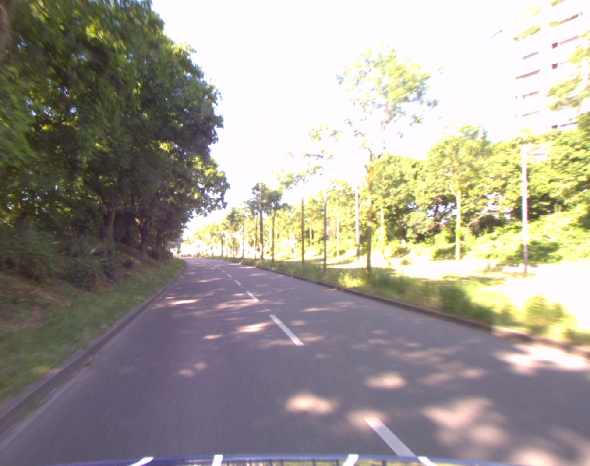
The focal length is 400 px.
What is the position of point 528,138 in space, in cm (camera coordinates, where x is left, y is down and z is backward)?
(-2252, -929, -4619)

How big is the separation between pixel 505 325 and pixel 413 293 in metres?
4.21

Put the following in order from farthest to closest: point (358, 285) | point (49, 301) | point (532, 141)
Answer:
point (532, 141) → point (358, 285) → point (49, 301)

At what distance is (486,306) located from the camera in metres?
9.00

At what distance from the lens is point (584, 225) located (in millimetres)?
34160

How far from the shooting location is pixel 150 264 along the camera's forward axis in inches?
1012

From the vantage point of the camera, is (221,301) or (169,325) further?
(221,301)

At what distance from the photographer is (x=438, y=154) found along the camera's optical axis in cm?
2625

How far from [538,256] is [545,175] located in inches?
467

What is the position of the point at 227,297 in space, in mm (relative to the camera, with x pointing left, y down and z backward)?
(2596, 2380, -14395)

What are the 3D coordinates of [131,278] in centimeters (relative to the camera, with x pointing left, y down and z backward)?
(724, 198, -1628)

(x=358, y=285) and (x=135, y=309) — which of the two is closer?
(x=135, y=309)

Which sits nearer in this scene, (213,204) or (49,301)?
(49,301)

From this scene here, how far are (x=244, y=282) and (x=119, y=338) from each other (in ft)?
43.5

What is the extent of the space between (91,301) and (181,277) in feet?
44.8

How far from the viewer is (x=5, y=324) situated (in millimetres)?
6237

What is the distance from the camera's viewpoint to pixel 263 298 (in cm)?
1401

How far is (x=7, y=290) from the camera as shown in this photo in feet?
24.7

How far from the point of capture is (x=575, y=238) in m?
33.5

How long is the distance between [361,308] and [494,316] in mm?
3922

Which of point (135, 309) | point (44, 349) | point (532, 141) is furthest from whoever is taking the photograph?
point (532, 141)

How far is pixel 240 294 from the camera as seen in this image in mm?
15197

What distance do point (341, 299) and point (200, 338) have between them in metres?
6.85
